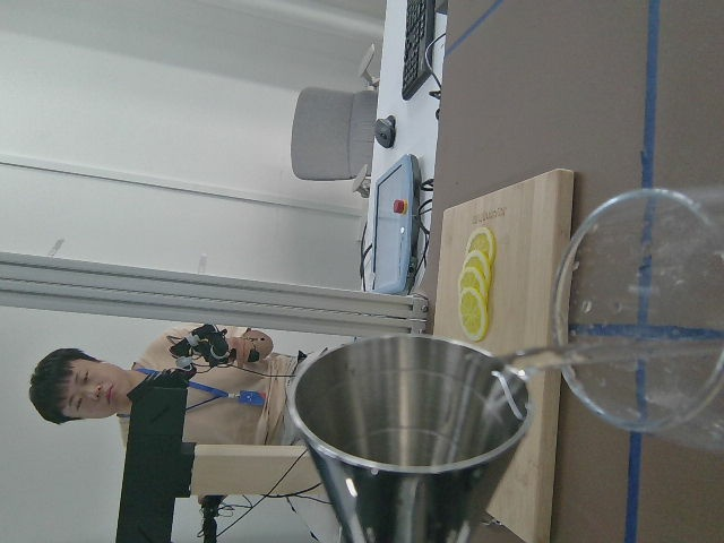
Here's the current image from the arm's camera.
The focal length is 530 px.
Between the spot at pixel column 268, row 417 and the spot at pixel column 177, row 103, which is further from where the shot was taken?
A. the spot at pixel column 268, row 417
B. the spot at pixel column 177, row 103
=> B
Tell me the distance from the camera to the spot at pixel column 110, row 154.
A. 28.6 feet
B. 8.1 feet
C. 15.2 feet
=> B
Next, the distance between the spot at pixel column 110, row 154 and the spot at pixel column 699, row 137.
A. 8.5 feet
B. 18.1 feet
=> A
How far away from the viewer does the spot at pixel column 160, row 173 sit?
A. 8.3 feet
B. 5.9 feet
=> A
